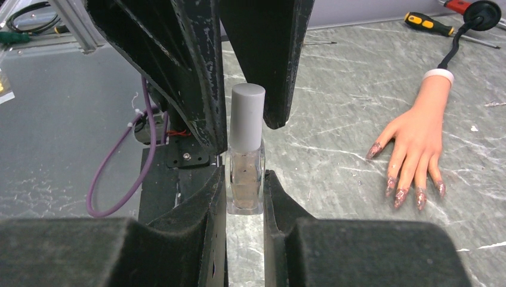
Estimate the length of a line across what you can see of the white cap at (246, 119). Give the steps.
Actual size ≈ 3.2 cm
Opposite edges: (244, 152), (249, 83)
Size in pixels = √((249 − 244)² + (152 − 83)²) = 69 px
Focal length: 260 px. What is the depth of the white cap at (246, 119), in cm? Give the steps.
Distance from the camera = focal length × actual size ÷ size in pixels = 260 × 3.2 ÷ 69 = 12.1 cm
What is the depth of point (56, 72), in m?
0.573
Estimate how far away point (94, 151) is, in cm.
44.9
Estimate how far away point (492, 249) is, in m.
0.335
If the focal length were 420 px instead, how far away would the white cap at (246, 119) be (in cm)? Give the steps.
Distance from the camera = focal length × actual size ÷ size in pixels = 420 × 3.2 ÷ 69 = 19.5 cm
